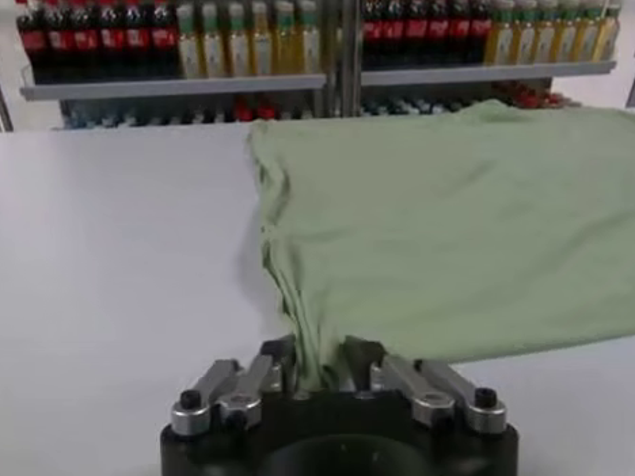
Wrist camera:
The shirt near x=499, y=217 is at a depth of 37.9 centimeters.
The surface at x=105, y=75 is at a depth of 129.7 centimeters.
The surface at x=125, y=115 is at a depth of 147.0 centimeters.
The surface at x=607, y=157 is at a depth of 51.2 centimeters.
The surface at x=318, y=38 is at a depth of 135.7 centimeters.
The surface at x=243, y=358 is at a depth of 24.4 centimeters.
